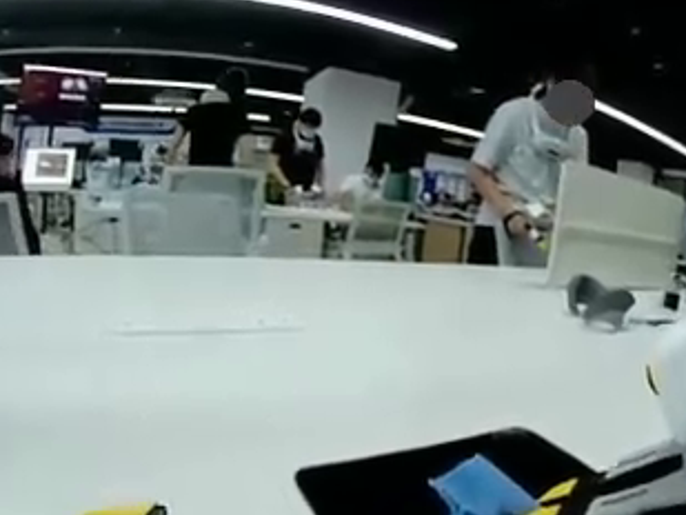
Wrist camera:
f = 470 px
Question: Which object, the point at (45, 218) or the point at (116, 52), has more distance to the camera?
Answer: The point at (116, 52)

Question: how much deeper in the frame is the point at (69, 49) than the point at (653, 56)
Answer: 0.95 metres

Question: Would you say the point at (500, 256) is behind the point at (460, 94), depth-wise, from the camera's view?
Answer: No

